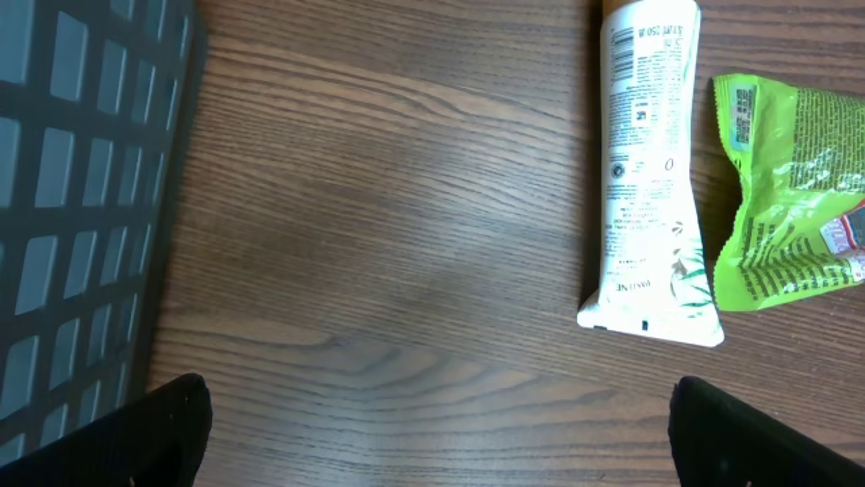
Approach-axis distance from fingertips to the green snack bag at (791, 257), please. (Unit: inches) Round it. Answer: 6 in
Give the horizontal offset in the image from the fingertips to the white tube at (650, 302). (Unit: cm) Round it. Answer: Right by 12 cm
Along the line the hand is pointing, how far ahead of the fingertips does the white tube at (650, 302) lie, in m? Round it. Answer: 0.13 m
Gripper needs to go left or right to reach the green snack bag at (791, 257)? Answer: Right
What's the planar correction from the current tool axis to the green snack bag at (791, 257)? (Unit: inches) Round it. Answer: Right by 8 in, down by 2 in
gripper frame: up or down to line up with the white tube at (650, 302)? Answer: Down
